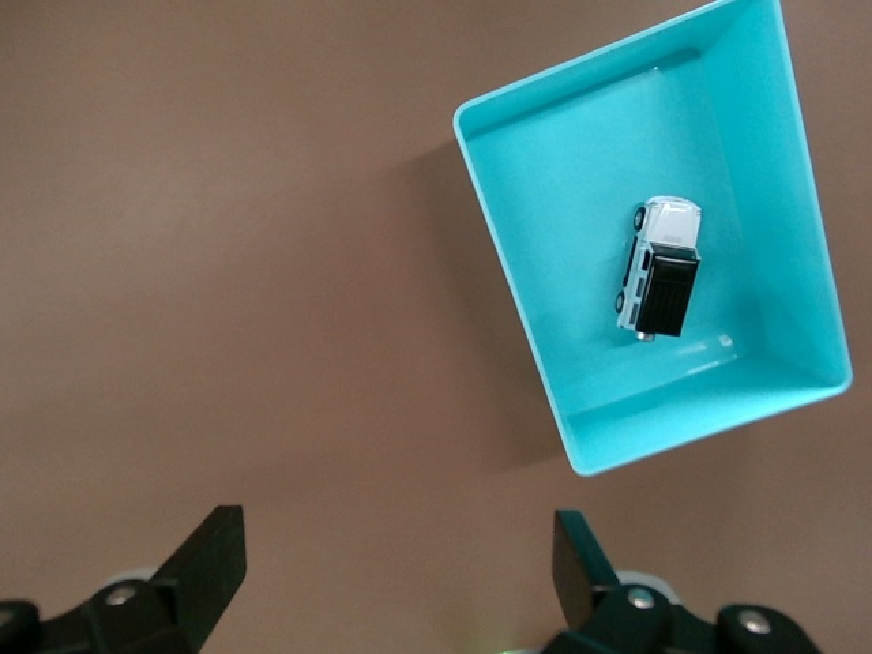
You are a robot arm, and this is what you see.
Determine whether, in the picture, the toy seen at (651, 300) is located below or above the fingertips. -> Above
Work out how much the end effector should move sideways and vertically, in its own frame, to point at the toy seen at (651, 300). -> Right: 20.1cm and up: 5.0cm
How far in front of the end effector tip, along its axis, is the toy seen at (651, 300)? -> 30.5cm
